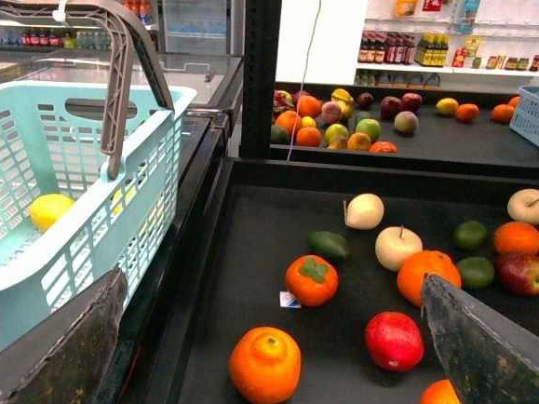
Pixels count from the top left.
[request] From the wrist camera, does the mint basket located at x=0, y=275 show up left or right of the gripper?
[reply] That's left.
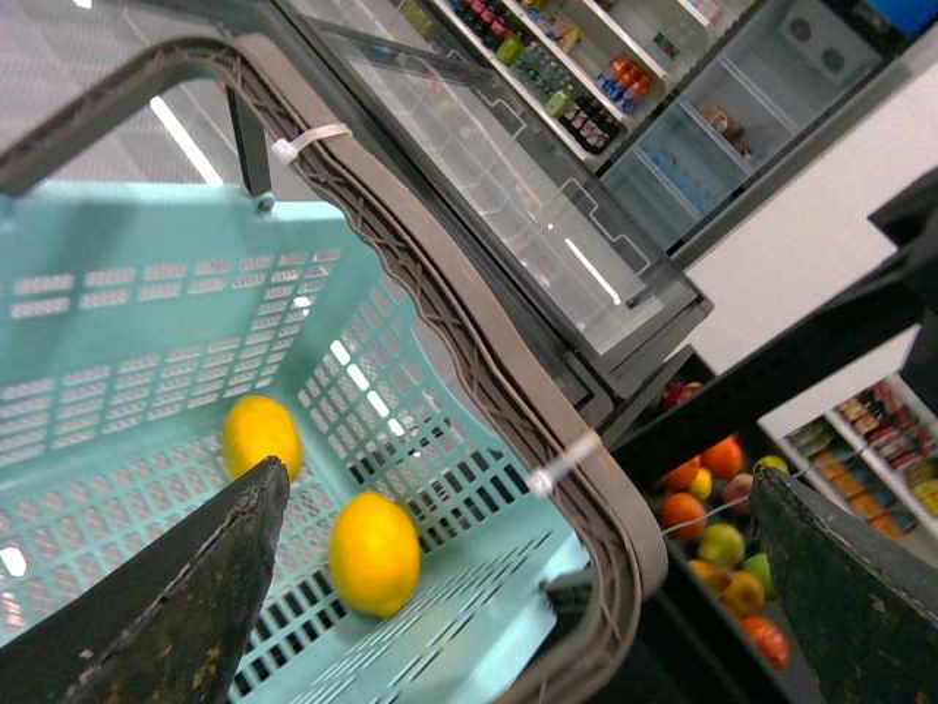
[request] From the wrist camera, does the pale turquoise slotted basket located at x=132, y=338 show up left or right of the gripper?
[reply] That's left.
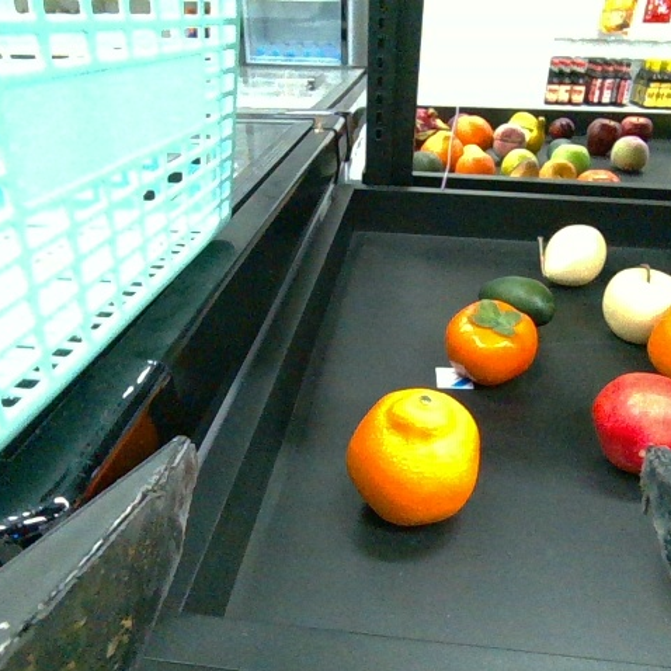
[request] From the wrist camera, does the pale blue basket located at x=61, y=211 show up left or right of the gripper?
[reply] That's left.
